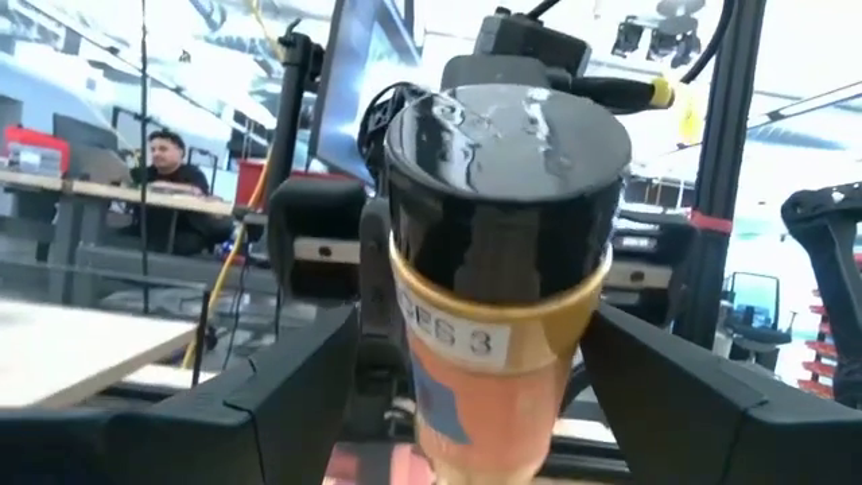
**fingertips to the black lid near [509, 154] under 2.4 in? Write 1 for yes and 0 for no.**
1

